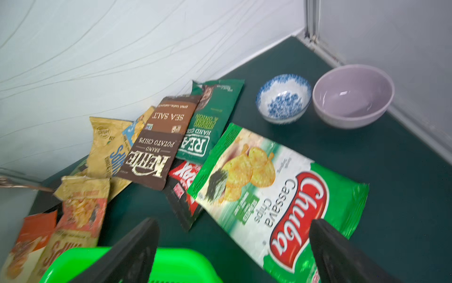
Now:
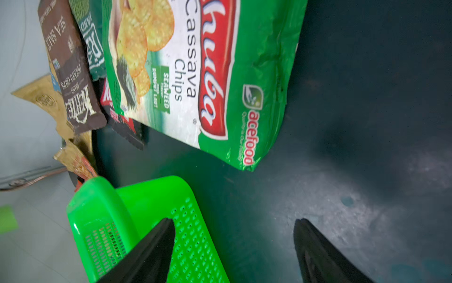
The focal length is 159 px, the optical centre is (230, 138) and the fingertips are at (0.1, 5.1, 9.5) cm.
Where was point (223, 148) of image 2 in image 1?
[287, 277]
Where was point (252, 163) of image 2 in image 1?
out of view
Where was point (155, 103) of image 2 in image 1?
[235, 211]
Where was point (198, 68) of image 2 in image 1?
[281, 214]
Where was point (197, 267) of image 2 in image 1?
out of view
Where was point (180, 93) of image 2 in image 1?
[260, 218]
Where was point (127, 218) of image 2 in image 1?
out of view
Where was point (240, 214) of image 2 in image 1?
out of view
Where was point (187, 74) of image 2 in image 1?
[270, 210]
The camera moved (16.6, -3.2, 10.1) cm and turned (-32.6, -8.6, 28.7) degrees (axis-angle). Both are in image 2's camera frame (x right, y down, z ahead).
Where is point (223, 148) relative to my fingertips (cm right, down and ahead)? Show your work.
In image 1: (287, 277)
Lens distortion: small
With the camera's turn undone = (287, 277) rotated by (32.6, 8.6, -28.7) degrees = (332, 129)
Parallax in x = 332 - 223 = 109 px
Pixels from centre = 332 - 230 = 102 px
Depth = (focal length × move right - pixels from centre × move ahead) / parallax = (159 × 16.6 - 102 × 10.1) / 109 = (2639.4 - 1030.2) / 109 = 1609.2 / 109 = 14.8 cm
Right of the camera = (x - centre x) × depth / focal length = (223 - 230) × 14.8 / 159 = -0.7 cm
Down from the camera = (y - centre y) × depth / focal length = (148 - 138) × 14.8 / 159 = 0.9 cm
Offset = (right, down, depth) - fingertips = (-0.7, 0.9, 14.8) - (0.1, 5.1, 9.5) = (-0.8, -4.2, 5.3) cm
Between the fingers? no
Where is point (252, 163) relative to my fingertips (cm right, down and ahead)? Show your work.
In image 1: out of view, so can't triangulate
Estimated depth ≈ 13.5 cm
Right of the camera = (x - centre x) × depth / focal length = (252 - 230) × 13.5 / 159 = 1.9 cm
Down from the camera = (y - centre y) × depth / focal length = (163 - 138) × 13.5 / 159 = 2.1 cm
Offset = (right, down, depth) - fingertips = (1.9, 2.1, 13.5) - (0.1, 5.1, 9.5) = (1.8, -3.0, 4.0) cm
Between the fingers? no
